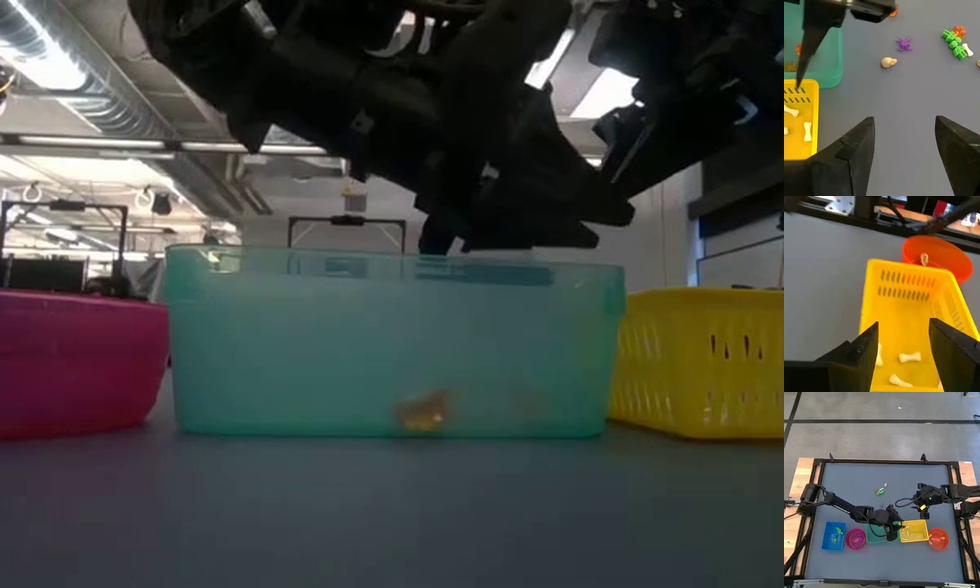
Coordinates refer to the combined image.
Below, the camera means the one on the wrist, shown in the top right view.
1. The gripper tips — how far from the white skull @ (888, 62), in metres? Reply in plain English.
Right now, the white skull @ (888, 62) is 0.176 m from the gripper tips.
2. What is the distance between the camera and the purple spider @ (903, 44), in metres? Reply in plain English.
Seen from the camera, the purple spider @ (903, 44) lies at a depth of 0.293 m.
